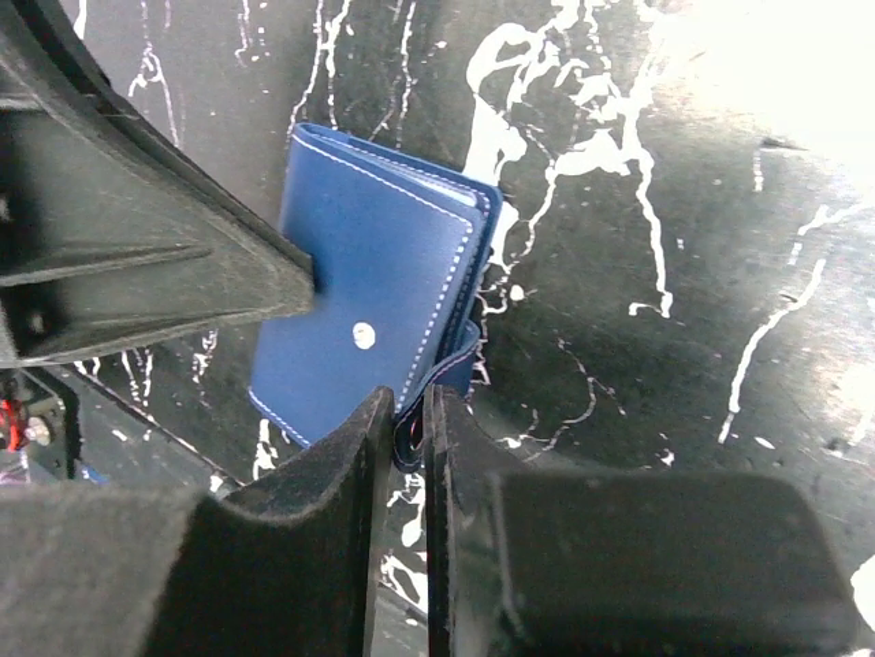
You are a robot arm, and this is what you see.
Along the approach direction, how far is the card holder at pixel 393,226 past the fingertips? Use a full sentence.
The approach-axis offset between the TCP and the card holder at pixel 393,226 is 4.2 cm.
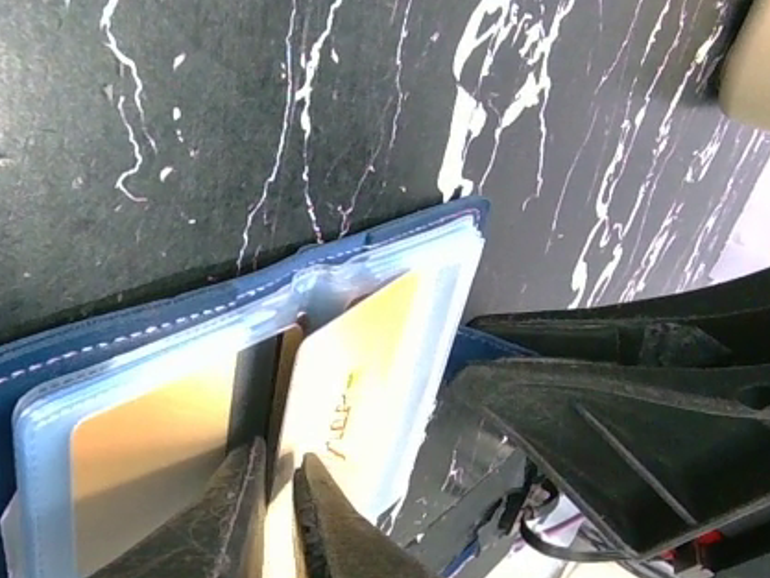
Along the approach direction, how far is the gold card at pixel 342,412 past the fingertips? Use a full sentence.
The approach-axis offset between the TCP and the gold card at pixel 342,412 is 2.1 cm.
